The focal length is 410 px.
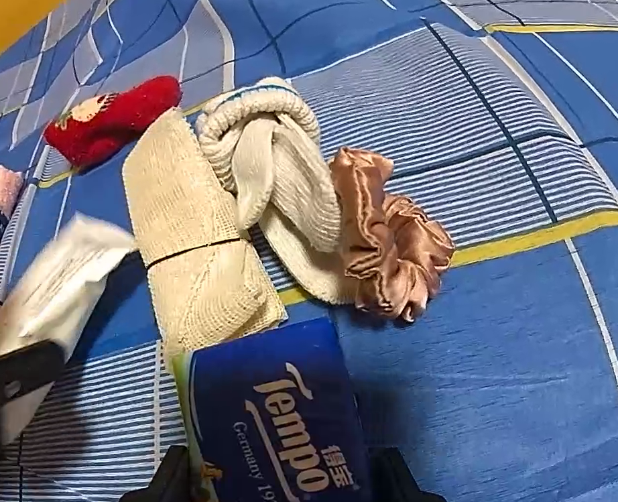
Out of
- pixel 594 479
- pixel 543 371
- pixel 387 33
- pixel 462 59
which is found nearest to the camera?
pixel 594 479

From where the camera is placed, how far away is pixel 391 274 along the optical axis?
0.131m

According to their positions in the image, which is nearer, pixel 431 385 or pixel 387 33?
pixel 431 385

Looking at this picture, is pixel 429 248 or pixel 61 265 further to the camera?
pixel 61 265

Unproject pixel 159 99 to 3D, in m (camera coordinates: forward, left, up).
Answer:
(0.254, 0.097, 0.107)

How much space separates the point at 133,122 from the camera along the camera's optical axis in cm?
24.8

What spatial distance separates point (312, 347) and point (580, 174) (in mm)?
139

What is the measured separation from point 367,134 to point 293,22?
0.131 meters

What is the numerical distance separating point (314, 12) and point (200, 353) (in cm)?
25.1

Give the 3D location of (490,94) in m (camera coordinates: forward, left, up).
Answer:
(0.186, -0.091, 0.084)

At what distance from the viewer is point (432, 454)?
11.3 cm

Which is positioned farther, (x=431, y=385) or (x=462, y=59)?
(x=462, y=59)

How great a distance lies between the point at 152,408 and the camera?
150 millimetres

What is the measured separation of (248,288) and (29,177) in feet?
0.860

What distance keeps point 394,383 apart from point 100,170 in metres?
0.240

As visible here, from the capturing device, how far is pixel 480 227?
0.499 ft

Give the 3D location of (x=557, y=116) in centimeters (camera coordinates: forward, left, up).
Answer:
(17.5, -12.4, 7.5)

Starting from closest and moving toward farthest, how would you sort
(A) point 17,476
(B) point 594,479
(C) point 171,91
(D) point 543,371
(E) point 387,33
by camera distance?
1. (B) point 594,479
2. (D) point 543,371
3. (A) point 17,476
4. (E) point 387,33
5. (C) point 171,91

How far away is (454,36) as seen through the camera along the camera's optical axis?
216 mm

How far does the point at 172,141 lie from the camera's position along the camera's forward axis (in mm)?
174

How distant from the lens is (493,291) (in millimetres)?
137

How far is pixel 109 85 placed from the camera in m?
0.344

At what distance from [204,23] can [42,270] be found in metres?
0.264
